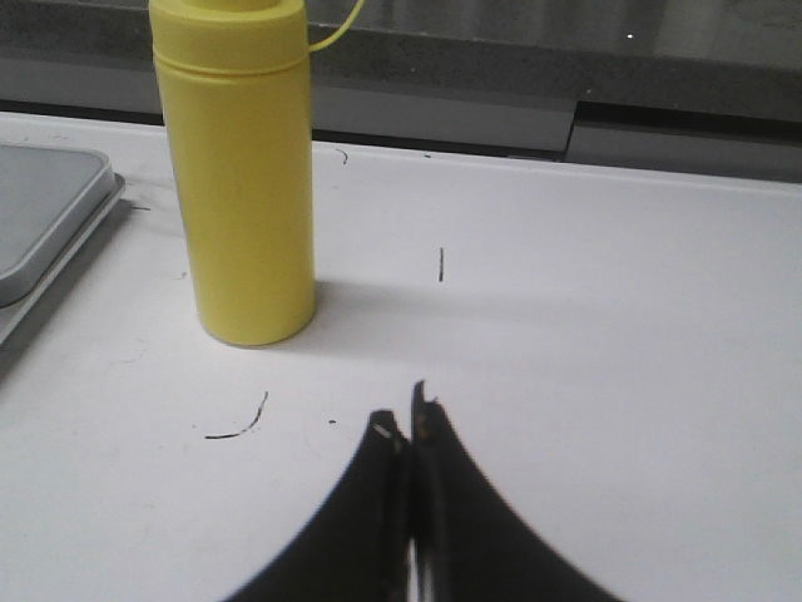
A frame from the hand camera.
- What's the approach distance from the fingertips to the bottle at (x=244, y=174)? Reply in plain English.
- The axial distance from the jaws to the bottle at (x=244, y=174) is 0.160 meters.
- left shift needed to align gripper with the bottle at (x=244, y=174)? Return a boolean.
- true
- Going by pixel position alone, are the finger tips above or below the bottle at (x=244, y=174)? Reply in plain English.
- The finger tips appear below the bottle at (x=244, y=174) in the camera image.
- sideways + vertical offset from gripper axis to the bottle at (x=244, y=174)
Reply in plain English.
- The sideways and vertical offset from the gripper's axis to the bottle at (x=244, y=174) is 0.068 meters to the left and 0.024 meters up.
